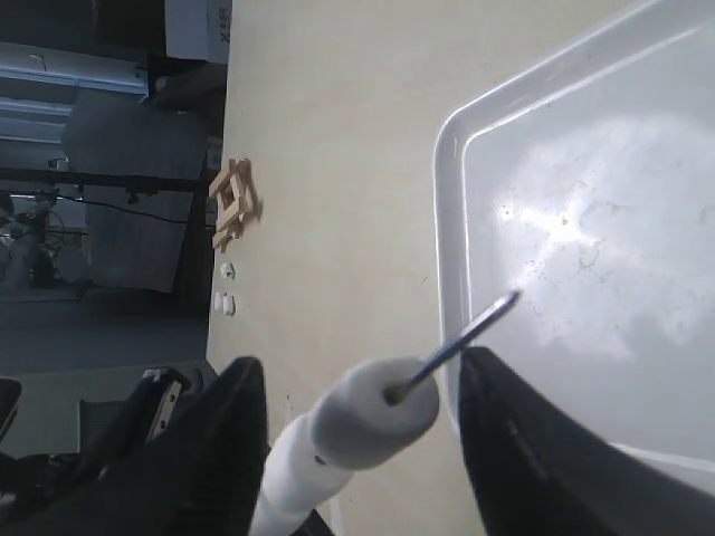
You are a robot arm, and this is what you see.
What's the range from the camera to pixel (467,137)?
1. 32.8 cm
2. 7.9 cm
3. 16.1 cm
1.
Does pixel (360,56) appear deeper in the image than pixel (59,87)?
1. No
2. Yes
1.
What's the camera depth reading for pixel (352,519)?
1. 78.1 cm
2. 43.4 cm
2.
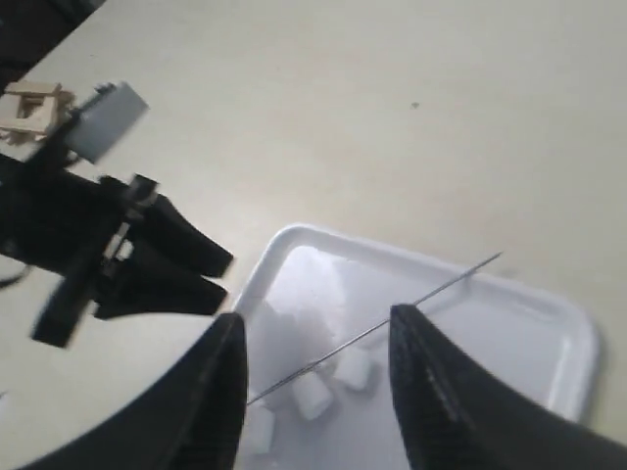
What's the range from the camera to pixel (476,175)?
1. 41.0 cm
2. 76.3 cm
1.
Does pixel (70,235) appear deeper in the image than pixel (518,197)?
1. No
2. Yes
1.
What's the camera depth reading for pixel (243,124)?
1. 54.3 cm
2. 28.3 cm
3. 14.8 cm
1.
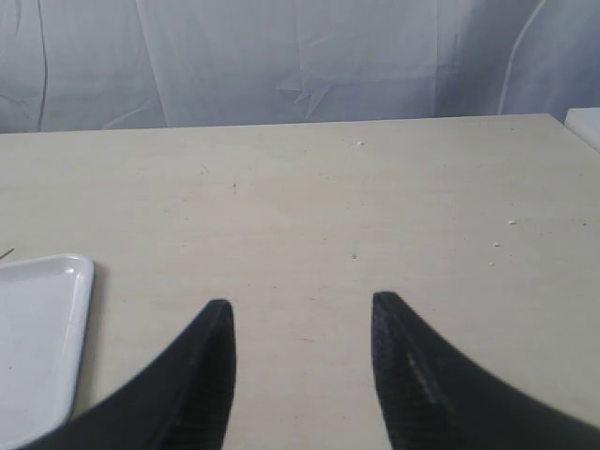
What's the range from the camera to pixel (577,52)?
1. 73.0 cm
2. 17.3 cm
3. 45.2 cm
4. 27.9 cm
1.
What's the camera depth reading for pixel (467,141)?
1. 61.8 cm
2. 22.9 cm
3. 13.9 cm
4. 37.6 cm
1.
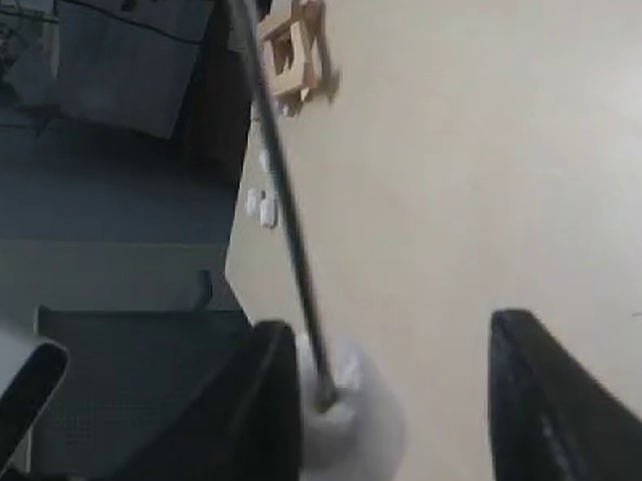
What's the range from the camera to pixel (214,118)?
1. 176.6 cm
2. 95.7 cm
1.
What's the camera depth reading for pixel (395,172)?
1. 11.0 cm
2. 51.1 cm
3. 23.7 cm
2.
